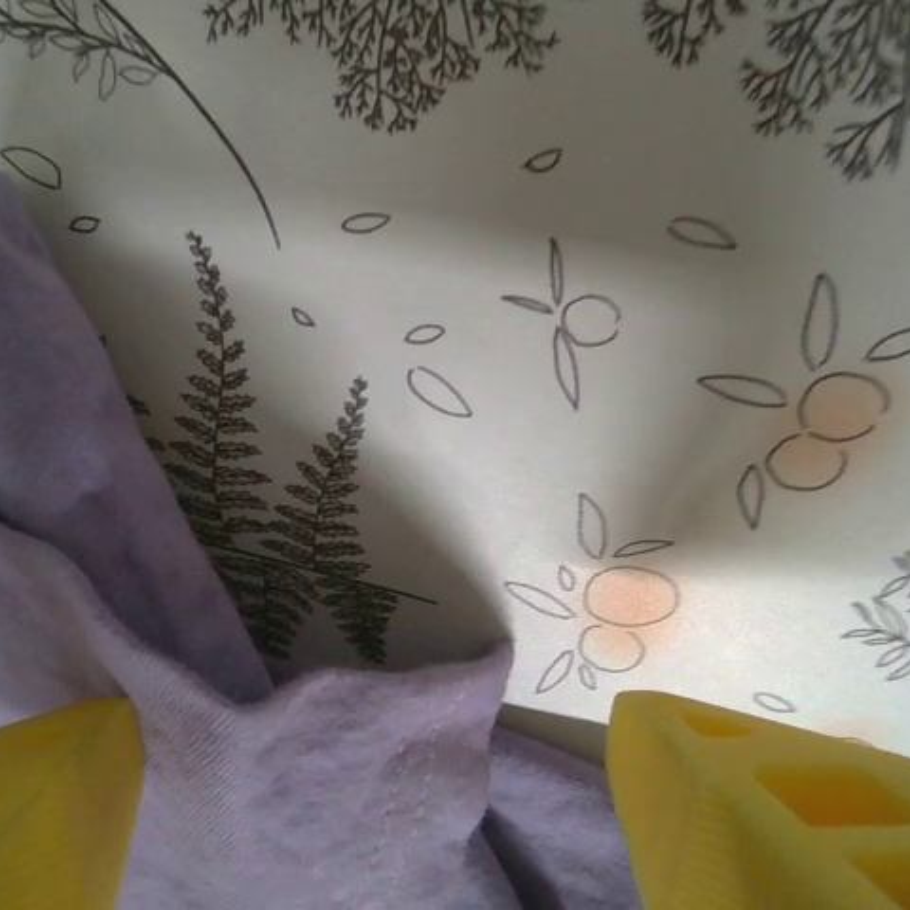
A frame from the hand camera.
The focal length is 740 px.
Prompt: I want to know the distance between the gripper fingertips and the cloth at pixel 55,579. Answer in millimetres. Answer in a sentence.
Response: The straight-line distance between the gripper tips and the cloth at pixel 55,579 is 44 millimetres.

